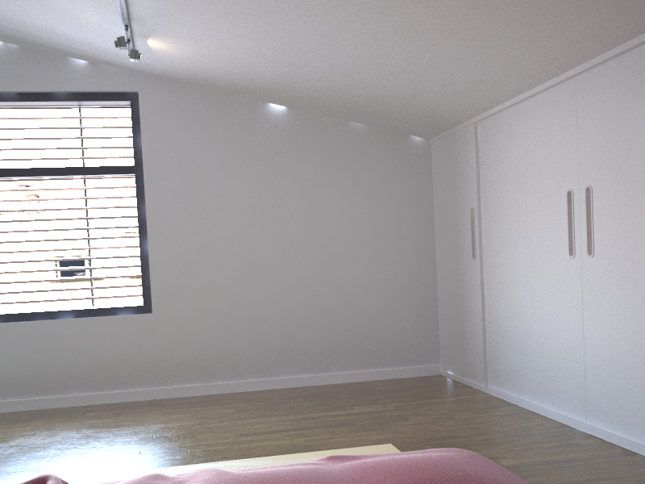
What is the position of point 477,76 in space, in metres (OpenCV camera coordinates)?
(0.81, -0.87, 3.84)

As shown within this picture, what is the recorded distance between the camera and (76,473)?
3.17m

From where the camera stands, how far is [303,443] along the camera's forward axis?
351cm

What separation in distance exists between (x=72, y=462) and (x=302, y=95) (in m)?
2.71

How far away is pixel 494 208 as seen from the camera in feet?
14.5

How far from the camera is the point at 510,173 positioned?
13.8 ft

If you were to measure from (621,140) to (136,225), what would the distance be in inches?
129

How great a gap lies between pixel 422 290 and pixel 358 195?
86 cm

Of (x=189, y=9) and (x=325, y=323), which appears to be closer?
(x=189, y=9)

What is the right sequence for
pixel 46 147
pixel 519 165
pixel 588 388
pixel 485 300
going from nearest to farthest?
pixel 588 388 < pixel 519 165 < pixel 485 300 < pixel 46 147

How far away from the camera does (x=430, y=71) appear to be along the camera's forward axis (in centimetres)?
389

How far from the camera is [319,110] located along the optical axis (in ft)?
16.8

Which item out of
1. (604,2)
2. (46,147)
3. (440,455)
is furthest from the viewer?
(46,147)

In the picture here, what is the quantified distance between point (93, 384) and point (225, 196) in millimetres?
1584

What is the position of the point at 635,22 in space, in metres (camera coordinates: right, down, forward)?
(1.24, -0.86, 2.90)

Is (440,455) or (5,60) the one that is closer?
(440,455)

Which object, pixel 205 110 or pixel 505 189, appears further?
pixel 205 110

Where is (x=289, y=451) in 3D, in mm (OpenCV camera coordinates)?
(-157, 1006, 3368)

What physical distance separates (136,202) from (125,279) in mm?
560

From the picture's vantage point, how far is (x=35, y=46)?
15.6 feet

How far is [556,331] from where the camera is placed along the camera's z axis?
148 inches

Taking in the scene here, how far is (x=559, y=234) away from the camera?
3.70m

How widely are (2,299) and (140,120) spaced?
61.3 inches
